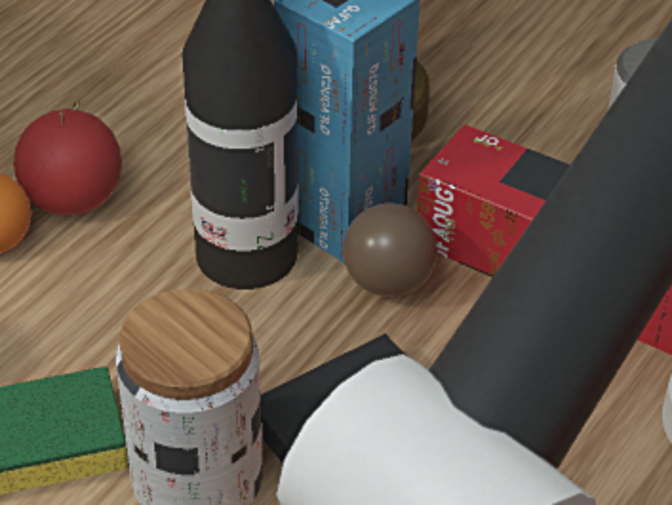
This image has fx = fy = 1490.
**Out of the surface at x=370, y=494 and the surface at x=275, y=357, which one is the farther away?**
The surface at x=275, y=357.

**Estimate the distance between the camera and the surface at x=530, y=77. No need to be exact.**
Around 127 centimetres.

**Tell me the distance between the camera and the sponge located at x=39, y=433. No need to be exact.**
Around 95 centimetres.

